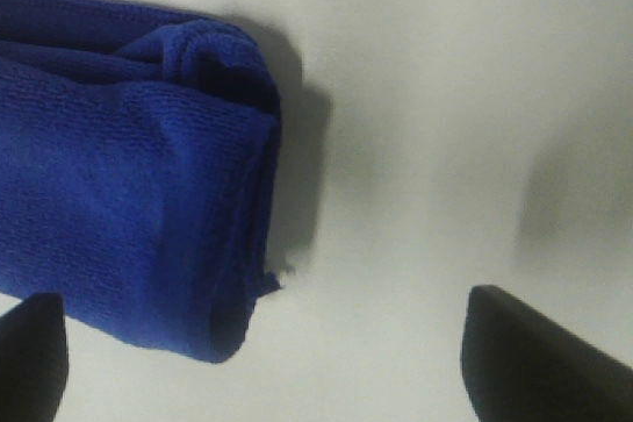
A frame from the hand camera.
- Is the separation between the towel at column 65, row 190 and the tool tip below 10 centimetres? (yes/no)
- yes
